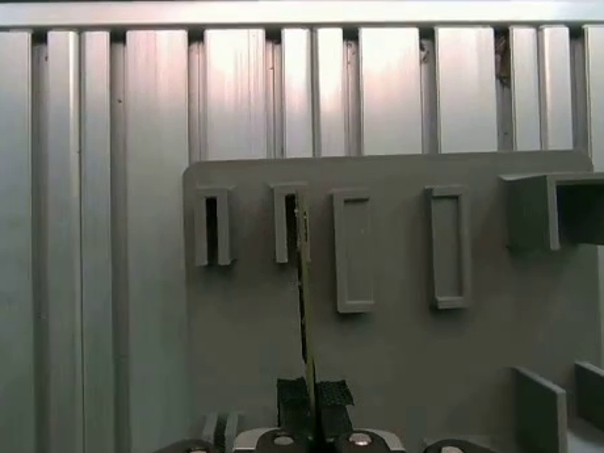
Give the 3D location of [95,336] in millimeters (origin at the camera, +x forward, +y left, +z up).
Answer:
(259, 104, -55)

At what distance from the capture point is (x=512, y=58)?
272 millimetres

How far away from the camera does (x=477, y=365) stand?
266 mm

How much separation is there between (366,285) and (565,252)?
0.104 m

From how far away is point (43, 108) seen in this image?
0.852 feet

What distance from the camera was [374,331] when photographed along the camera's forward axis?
0.858 ft

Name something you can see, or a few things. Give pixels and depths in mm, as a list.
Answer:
- tray (411, 360): 263 mm

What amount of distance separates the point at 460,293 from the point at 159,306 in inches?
5.80

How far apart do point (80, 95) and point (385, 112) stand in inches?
6.16

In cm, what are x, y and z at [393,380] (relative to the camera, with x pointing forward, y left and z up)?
(26.3, -4.5, -7.6)

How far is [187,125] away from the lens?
261 mm

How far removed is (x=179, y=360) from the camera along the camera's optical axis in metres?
0.261

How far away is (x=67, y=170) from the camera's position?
257 mm

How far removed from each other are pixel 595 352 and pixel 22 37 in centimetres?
33.2

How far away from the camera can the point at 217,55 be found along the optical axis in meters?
0.261
